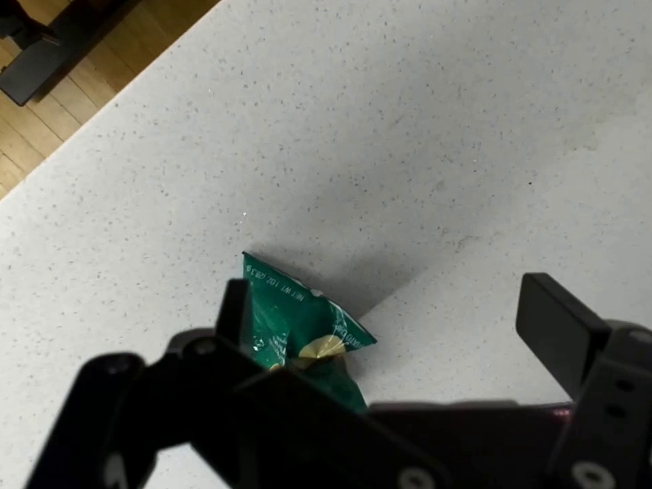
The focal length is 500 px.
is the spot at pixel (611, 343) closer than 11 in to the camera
Yes

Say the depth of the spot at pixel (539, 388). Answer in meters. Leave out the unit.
0.542

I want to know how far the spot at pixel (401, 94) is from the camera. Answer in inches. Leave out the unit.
16.4

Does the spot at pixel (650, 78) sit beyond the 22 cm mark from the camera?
Yes

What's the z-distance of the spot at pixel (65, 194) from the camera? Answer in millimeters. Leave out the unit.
367

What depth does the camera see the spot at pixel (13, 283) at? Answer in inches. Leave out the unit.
14.8

